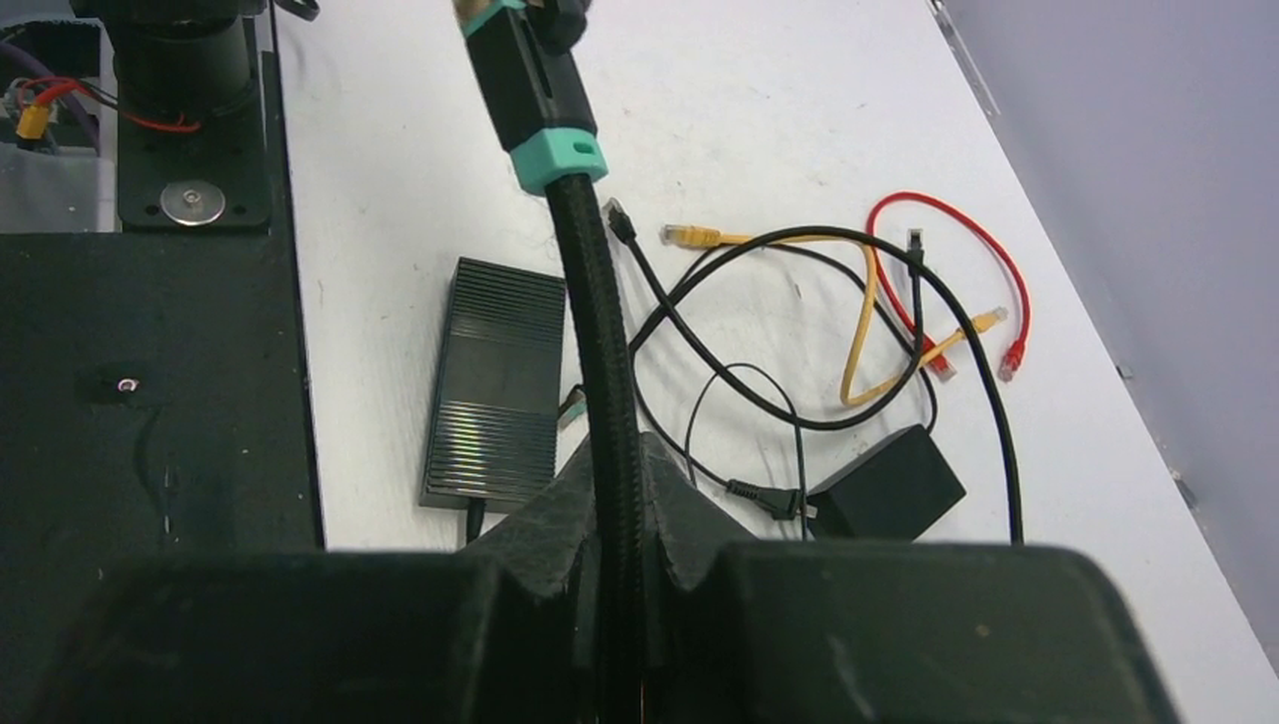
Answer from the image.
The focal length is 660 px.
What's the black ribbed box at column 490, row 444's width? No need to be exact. 0.07 m
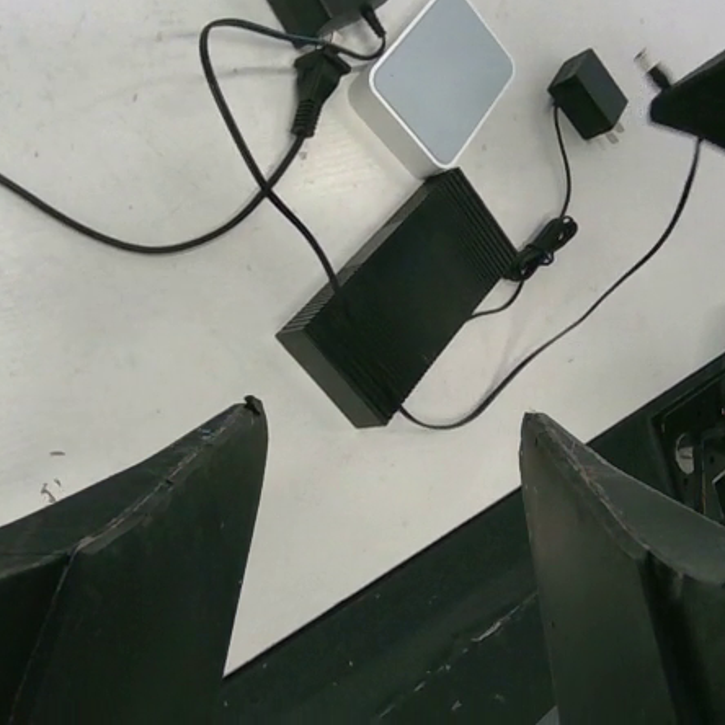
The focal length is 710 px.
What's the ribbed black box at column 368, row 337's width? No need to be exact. 0.07 m
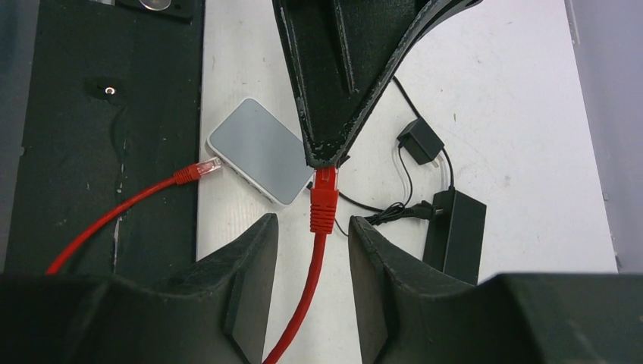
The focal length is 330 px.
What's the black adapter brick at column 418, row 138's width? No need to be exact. 0.05 m
